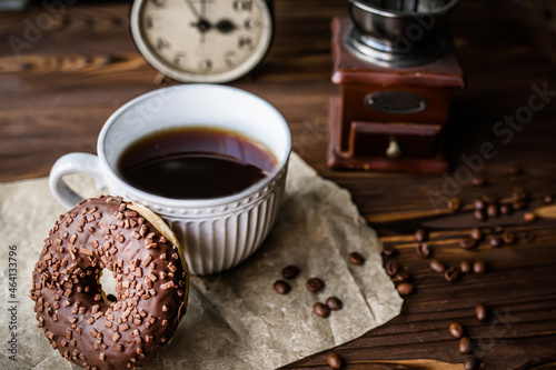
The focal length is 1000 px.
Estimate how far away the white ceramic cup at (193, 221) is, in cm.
54.3
